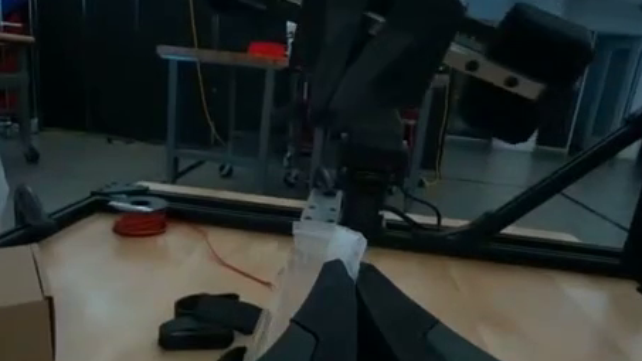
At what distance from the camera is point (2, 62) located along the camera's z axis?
12.094 feet

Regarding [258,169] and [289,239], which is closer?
[289,239]

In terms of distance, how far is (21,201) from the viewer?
519mm

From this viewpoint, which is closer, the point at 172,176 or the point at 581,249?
the point at 581,249

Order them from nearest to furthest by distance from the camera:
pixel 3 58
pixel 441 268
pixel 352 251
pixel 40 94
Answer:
pixel 352 251 < pixel 441 268 < pixel 3 58 < pixel 40 94

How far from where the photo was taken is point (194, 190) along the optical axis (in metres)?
0.748

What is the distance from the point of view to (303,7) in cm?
21.5

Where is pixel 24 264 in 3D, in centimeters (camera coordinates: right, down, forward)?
(-22.1, 6.2, 33.3)

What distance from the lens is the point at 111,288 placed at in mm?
418

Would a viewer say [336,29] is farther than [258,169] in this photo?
No

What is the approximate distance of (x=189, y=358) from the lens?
0.327 metres

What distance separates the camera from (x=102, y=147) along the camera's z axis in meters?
4.450

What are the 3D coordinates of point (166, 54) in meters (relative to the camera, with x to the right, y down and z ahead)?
(-0.887, -0.721, 2.651)

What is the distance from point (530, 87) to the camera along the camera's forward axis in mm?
220

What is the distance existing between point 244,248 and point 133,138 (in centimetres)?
464.9

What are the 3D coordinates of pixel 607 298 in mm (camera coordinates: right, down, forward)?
(326, 134, 515)

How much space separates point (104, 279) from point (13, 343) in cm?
14.9

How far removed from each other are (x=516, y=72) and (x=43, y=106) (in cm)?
551.1

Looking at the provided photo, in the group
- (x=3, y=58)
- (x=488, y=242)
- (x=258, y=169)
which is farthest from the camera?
(x=3, y=58)

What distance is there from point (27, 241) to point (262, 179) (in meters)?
2.461

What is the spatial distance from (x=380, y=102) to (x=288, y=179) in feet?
11.060

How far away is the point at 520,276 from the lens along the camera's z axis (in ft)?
1.811

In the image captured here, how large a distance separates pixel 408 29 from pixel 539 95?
7.4cm
